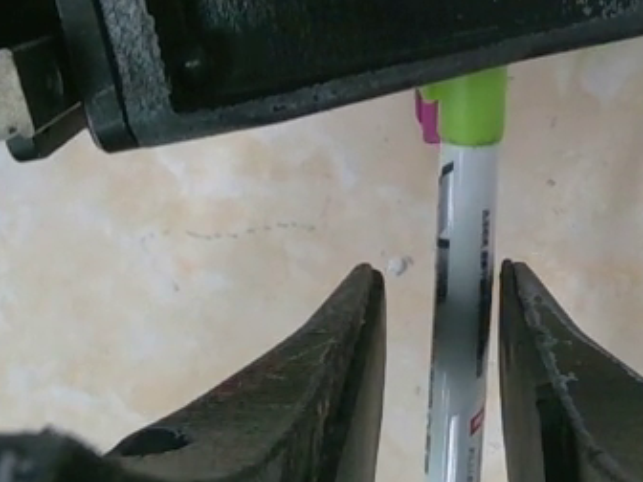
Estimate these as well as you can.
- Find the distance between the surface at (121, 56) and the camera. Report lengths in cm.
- 10.2 cm
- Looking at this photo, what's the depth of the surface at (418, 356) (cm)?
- 26.0 cm
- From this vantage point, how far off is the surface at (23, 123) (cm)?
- 9.3 cm
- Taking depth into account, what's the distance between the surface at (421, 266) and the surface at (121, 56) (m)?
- 0.167 m
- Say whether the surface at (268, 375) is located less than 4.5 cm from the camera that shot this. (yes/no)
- no
